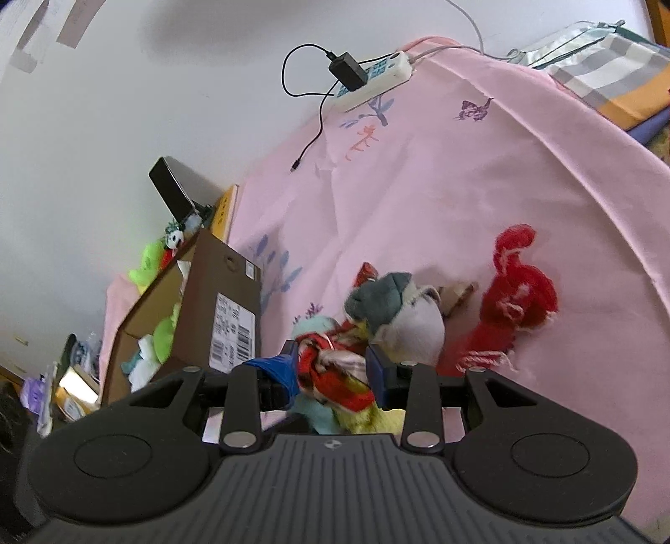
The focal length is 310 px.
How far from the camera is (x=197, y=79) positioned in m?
0.530

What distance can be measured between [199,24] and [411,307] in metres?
0.670

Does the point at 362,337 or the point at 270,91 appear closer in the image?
the point at 362,337

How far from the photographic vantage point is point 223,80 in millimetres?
547

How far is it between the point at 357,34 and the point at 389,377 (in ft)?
2.226

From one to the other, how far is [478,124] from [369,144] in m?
0.171

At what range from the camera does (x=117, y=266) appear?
33.30 inches

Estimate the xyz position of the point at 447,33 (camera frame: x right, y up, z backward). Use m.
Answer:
(0.249, 0.534, -0.509)

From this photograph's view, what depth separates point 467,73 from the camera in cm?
36.1

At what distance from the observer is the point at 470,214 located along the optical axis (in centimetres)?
25.7

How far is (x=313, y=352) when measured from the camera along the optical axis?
0.202 m

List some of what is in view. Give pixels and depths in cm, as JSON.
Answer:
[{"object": "red patterned cloth", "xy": [331, 373], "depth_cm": 18.2}, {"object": "red yarn toy", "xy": [515, 301], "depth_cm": 16.3}, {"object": "black slab", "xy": [172, 195], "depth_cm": 66.7}, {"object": "grey-and-white plush", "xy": [402, 318], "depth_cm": 19.1}]

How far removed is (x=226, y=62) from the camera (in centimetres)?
51.9

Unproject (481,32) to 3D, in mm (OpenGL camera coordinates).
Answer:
(339, 559, -502)

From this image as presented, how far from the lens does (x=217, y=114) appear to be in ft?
1.970

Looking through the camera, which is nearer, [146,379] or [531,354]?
[531,354]

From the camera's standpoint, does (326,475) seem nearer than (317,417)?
Yes

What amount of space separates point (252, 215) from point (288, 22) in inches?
16.33
